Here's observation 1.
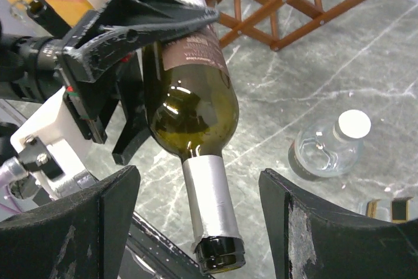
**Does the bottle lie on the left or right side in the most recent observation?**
Right

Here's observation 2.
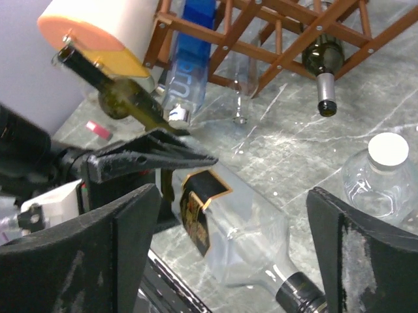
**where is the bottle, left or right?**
Right

